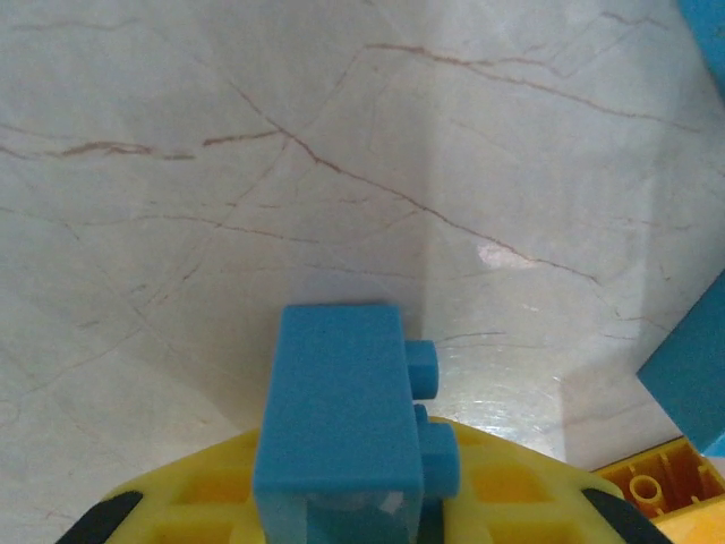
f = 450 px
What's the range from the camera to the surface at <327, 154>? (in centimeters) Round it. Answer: Roughly 6 cm.
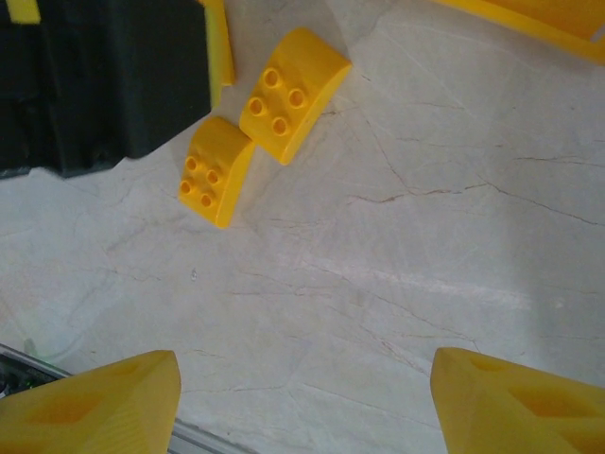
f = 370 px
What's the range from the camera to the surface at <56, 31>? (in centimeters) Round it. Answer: Roughly 10 cm.
